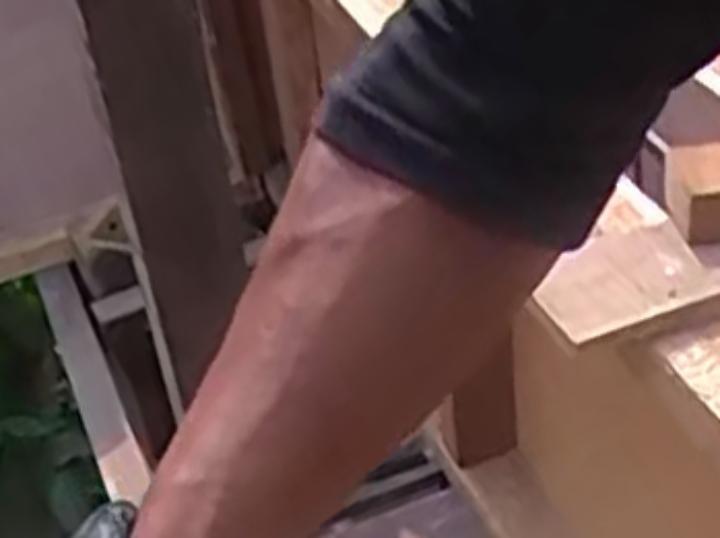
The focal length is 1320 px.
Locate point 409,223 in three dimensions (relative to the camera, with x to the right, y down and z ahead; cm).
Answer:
(1.5, -1.3, 38.7)

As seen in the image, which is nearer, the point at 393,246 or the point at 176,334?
the point at 393,246

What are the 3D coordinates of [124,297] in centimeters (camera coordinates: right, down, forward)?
(-25.0, 3.1, 140.3)

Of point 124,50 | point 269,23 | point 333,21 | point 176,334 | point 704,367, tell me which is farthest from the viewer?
point 269,23

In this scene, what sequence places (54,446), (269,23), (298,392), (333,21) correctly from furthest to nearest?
(54,446) > (269,23) > (333,21) > (298,392)

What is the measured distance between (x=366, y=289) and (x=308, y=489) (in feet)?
0.204

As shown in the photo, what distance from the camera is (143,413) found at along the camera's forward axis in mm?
1431

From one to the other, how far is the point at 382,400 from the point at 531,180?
0.266ft

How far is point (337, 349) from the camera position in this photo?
38.4 centimetres

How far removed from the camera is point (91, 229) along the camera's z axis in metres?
1.442

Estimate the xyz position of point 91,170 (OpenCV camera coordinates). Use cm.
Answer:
(-29.8, -10.9, 147.2)

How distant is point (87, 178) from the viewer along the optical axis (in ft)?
4.822

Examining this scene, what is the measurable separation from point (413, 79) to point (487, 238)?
0.053 metres

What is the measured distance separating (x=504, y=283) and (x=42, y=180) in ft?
3.649

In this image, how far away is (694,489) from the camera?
37.14 inches

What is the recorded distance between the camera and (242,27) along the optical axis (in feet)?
4.515

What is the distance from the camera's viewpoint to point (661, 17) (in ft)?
1.270

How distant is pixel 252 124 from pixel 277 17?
0.496ft

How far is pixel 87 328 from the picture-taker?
1.341m

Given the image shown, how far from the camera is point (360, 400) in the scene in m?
0.396

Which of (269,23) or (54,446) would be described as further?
(54,446)

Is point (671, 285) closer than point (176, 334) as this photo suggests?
Yes

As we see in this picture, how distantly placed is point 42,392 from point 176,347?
1.649 m
